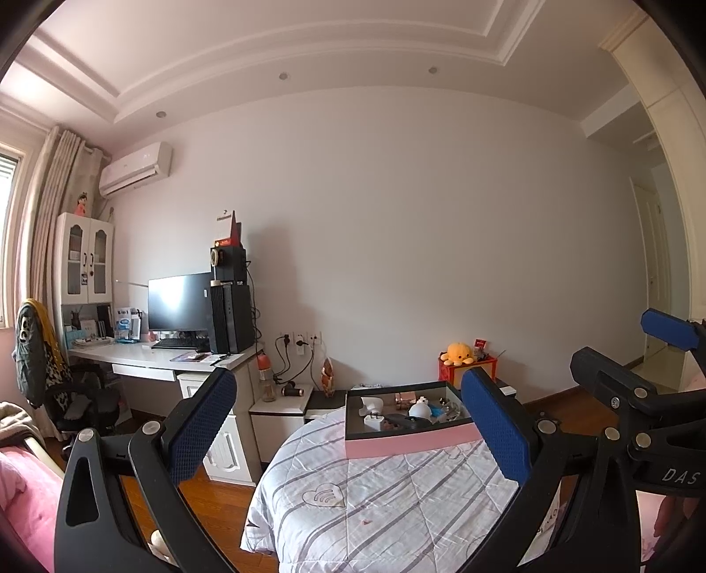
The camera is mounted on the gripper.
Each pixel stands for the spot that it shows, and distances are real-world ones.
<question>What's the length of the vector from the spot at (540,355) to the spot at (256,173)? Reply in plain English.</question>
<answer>Around 2.43 metres.</answer>
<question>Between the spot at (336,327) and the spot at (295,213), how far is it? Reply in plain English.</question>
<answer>Roughly 0.76 metres.</answer>
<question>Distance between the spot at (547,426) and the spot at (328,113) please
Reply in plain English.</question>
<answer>My estimate is 2.08 metres.</answer>
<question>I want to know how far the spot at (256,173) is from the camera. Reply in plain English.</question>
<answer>Somewhere near 1.67 metres.</answer>
